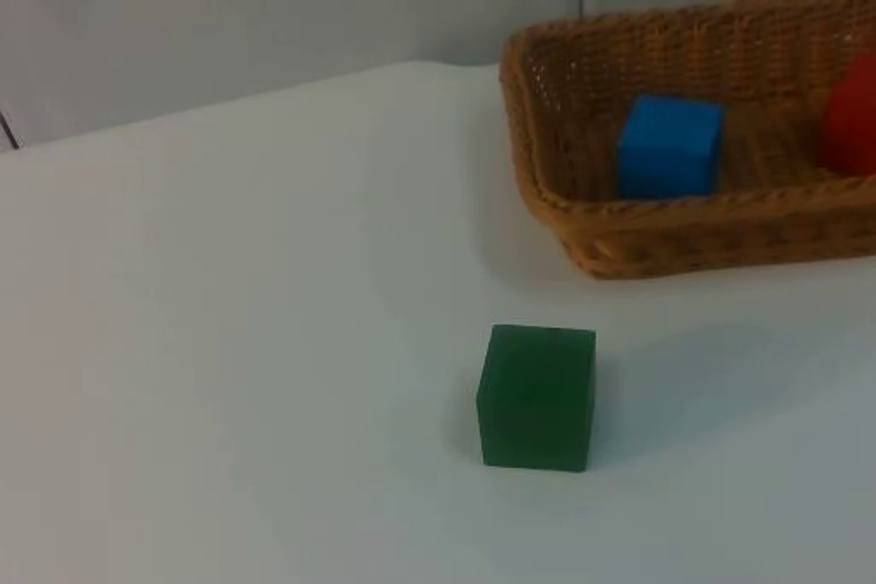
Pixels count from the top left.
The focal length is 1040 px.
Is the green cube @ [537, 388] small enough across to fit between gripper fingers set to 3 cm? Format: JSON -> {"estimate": false}
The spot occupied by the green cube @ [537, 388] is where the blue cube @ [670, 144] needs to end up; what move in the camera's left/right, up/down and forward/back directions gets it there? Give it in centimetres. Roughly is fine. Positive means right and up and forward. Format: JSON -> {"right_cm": -7, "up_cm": -13, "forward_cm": -9}
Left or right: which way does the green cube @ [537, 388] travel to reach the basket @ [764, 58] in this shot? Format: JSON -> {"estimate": "right"}
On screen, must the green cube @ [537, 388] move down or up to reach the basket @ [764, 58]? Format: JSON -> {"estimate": "up"}
